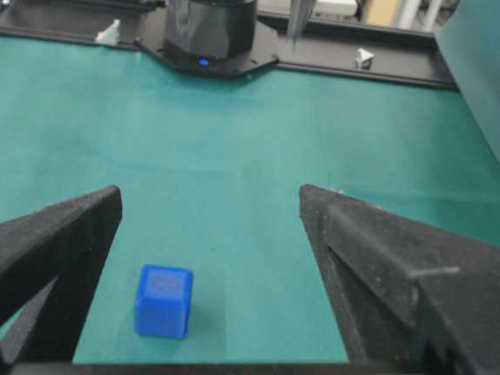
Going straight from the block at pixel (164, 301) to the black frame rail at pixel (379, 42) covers sixty-two centimetres.
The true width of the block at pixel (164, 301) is four centimetres.
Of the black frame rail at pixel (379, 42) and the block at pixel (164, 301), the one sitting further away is the black frame rail.
